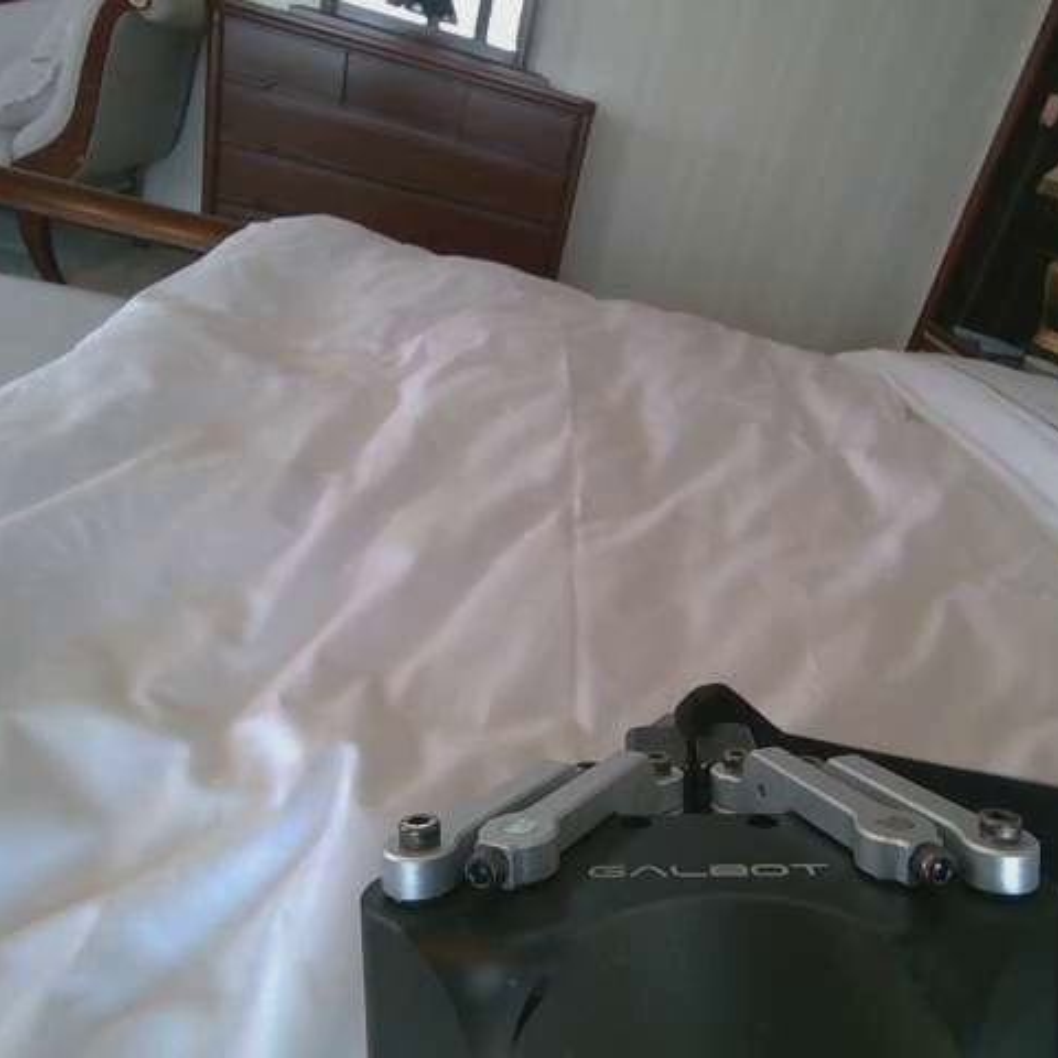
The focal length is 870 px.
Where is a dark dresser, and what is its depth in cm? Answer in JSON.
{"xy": [450, 153], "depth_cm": 270.0}
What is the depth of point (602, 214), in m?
3.292
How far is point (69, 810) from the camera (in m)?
0.385
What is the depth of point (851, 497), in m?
0.966
